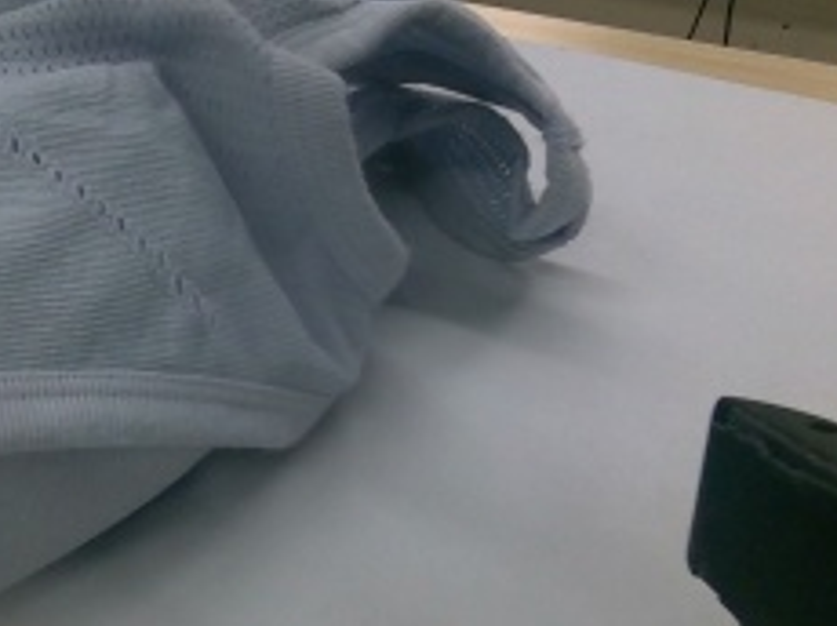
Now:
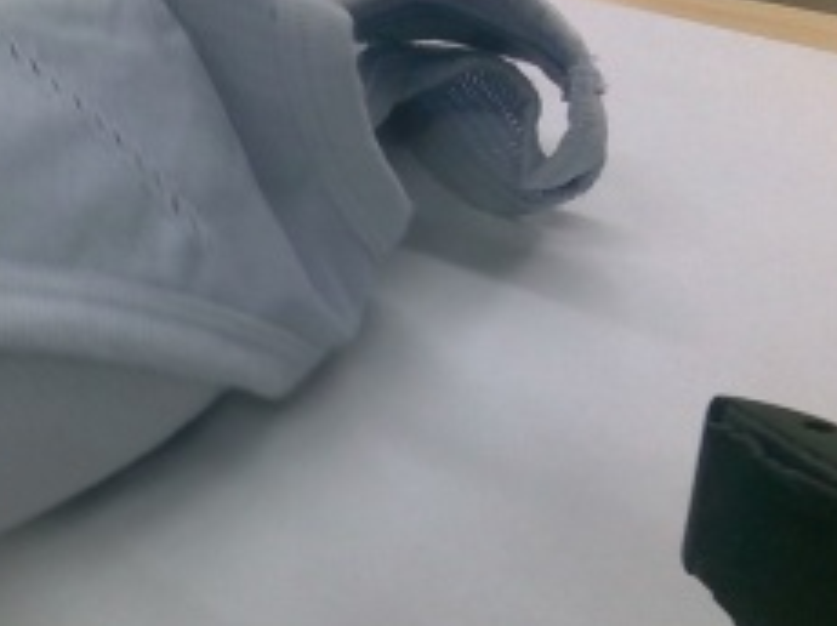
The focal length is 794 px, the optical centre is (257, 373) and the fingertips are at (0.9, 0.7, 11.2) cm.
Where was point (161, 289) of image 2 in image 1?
[170, 372]
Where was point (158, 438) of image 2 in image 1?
[164, 485]
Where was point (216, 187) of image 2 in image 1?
[218, 261]
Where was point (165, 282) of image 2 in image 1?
[173, 364]
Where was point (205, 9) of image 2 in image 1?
[200, 77]
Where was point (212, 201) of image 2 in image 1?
[214, 276]
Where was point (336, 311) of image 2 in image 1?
[338, 361]
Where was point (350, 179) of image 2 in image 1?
[347, 233]
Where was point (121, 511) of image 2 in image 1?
[130, 559]
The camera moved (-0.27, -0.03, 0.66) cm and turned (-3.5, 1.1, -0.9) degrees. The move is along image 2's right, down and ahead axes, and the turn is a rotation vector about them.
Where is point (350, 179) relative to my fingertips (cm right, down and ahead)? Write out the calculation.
In image 1: (347, 233)
Lens distortion: small
Without the rotation = (347, 233) rotated by (3.5, -1.1, 0.9) degrees = (335, 184)
Disparity in x = 335 − 350 = -15 px
Pixels from centre = 335 − 257 = 78 px
Depth = (focal length × move right − pixels from centre × move ahead) ÷ disparity = (794 × (-0.27) − 78 × 0.66) ÷ (-15) = (-214.38 − 51.48) ÷ (-15) = -265.86 ÷ (-15) = 17.7 cm
Right of the camera = (x − centre x) × depth ÷ focal length = (350 − 257) × 17.7 ÷ 794 = 2.1 cm
Down from the camera = (y − centre y) × depth ÷ focal length = (179 − 373) × 17.7 ÷ 794 = -4.3 cm
Offset = (right, down, depth) − fingertips = (2.1, -4.3, 17.7) − (0.9, 0.7, 11.2) = (1.2, -5.0, 6.5) cm
Would the fingertips close on that exact spot? no
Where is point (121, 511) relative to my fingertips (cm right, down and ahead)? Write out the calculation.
In image 1: (130, 559)
Lens distortion: small
Without the rotation = (130, 559) rotated by (3.5, -1.1, 0.9) degrees = (113, 507)
Disparity in x = 113 − 121 = -8 px, too small to triangulate
Depth ≈ 16.3 cm
Right of the camera = (x − centre x) × depth ÷ focal length = (121 − 257) × 16.3 ÷ 794 = -2.8 cm
Down from the camera = (y − centre y) × depth ÷ focal length = (511 − 373) × 16.3 ÷ 794 = 2.8 cm
Offset = (right, down, depth) − fingertips = (-2.8, 2.8, 16.3) − (0.9, 0.7, 11.2) = (-3.7, 2.1, 5.1) cm
Would the fingertips close on that exact spot? no
